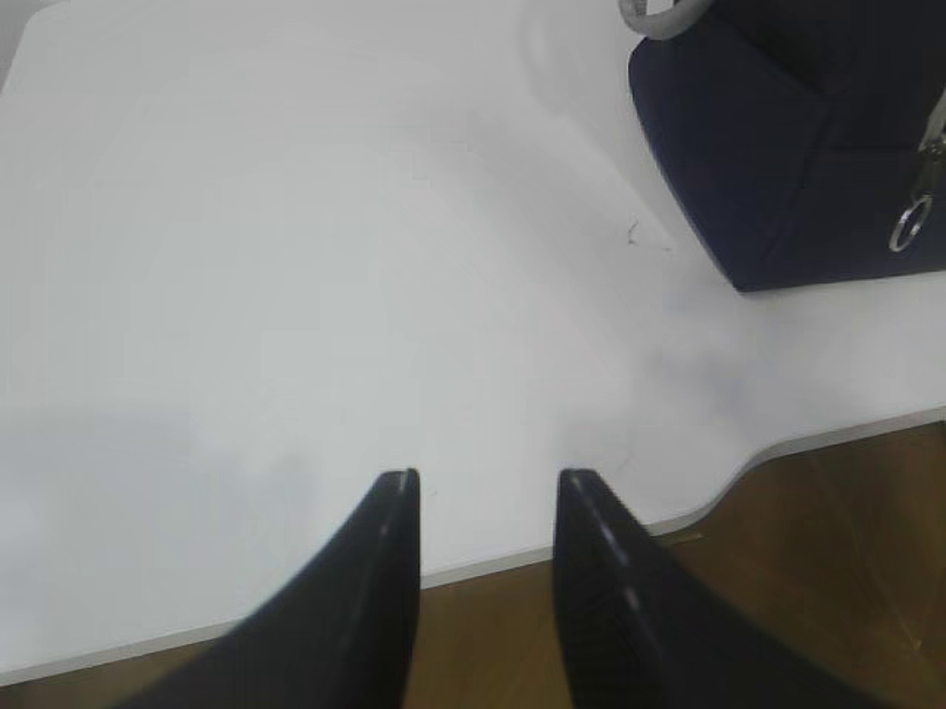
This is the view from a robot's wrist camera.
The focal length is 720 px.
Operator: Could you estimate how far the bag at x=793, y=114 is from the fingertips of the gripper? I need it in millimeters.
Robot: 282 mm
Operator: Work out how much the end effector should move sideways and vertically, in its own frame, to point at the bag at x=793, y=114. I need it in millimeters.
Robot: right: 139 mm; up: 46 mm
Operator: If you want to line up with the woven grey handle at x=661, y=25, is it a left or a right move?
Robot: right
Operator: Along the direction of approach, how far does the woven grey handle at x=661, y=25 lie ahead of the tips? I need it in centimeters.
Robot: 30.8 cm
